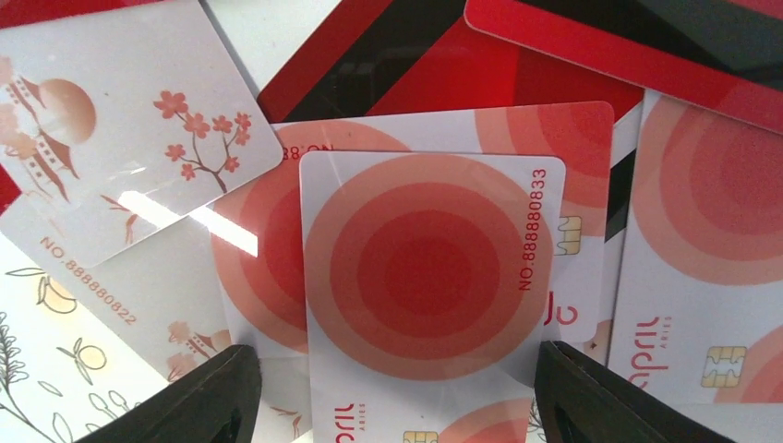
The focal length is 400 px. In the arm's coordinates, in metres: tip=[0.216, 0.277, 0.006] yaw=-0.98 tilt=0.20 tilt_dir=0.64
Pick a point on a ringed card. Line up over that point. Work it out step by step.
Ringed card: pixel (430, 225)
Going straight down, the gripper lands at: (401, 365)
Offset right in the picture ≈ 0.007 m
Offset up in the picture ≈ 0.035 m
Picture right, in the arm's axes = (cos(yaw), sin(yaw)) = (cos(-0.98), sin(-0.98)) = (0.557, -0.830)
Picture up, in the arm's axes = (-sin(yaw), cos(yaw)) = (0.830, 0.557)
Move = offset right · picture right + offset up · picture up = 0.007 · (0.557, -0.830) + 0.035 · (0.830, 0.557) = (0.033, 0.014) m
Target = tip + move = (0.216, 0.277) + (0.033, 0.014) = (0.249, 0.291) m
Length of the move = √(0.033² + 0.014²) = 0.036 m
Lined up to begin with (within 0.02 m)? 0.036 ≥ 0.02, so no
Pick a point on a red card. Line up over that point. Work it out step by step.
Red card: pixel (640, 41)
Going straight down, the gripper lands at: (401, 365)
Offset right in the picture ≈ 0.045 m
Offset up in the picture ≈ 0.071 m
Picture right, in the arm's axes = (cos(yaw), sin(yaw)) = (cos(-0.98), sin(-0.98)) = (0.557, -0.830)
Picture up, in the arm's axes = (-sin(yaw), cos(yaw)) = (0.830, 0.557)
Move = offset right · picture right + offset up · picture up = 0.045 · (0.557, -0.830) + 0.071 · (0.830, 0.557) = (0.084, 0.002) m
Target = tip + move = (0.216, 0.277) + (0.084, 0.002) = (0.300, 0.279) m
Length of the move = √(0.084² + 0.002²) = 0.084 m
Lined up to begin with (within 0.02 m)? 0.084 ≥ 0.02, so no
